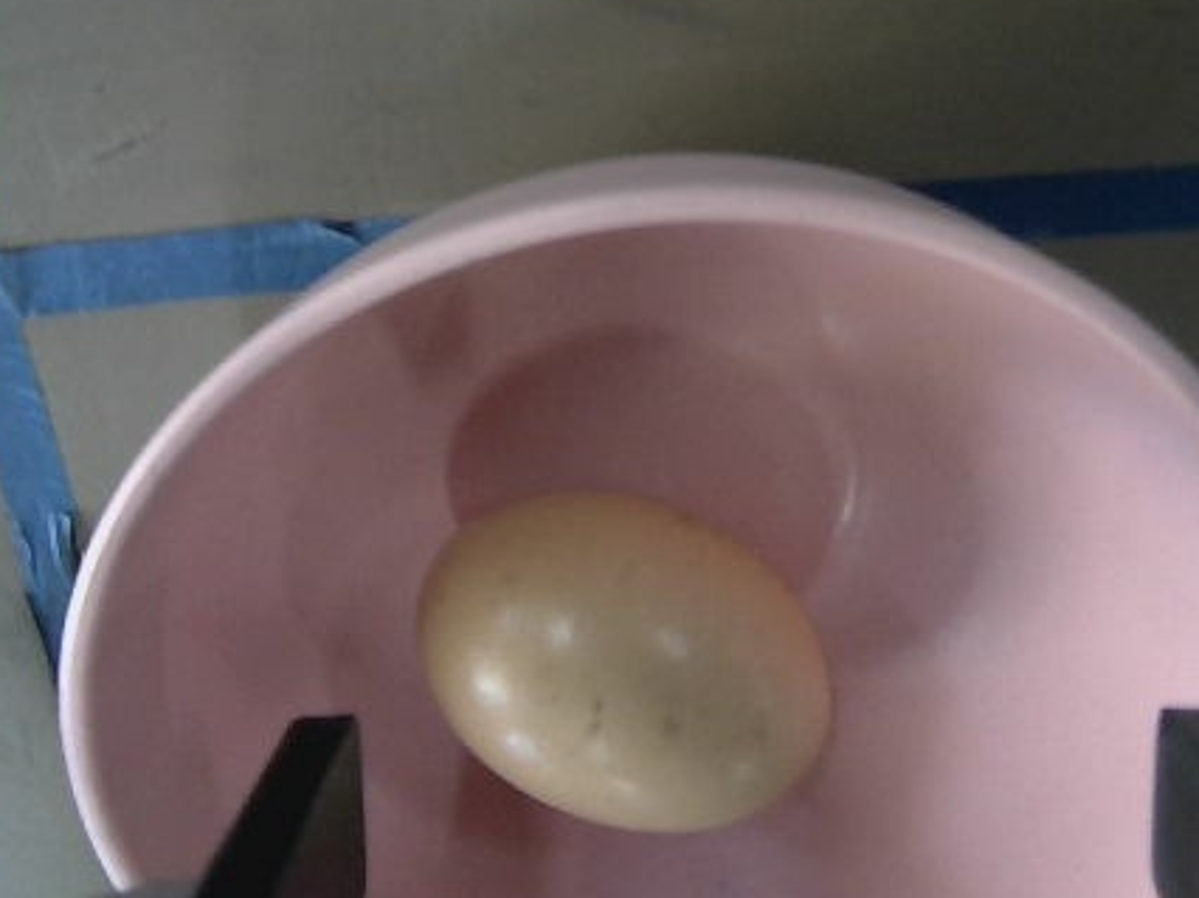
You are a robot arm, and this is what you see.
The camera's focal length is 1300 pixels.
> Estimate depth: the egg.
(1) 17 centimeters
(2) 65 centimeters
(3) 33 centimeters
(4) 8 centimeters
1
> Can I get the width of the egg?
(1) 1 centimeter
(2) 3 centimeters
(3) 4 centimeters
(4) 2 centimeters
3
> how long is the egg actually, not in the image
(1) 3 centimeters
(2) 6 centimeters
2
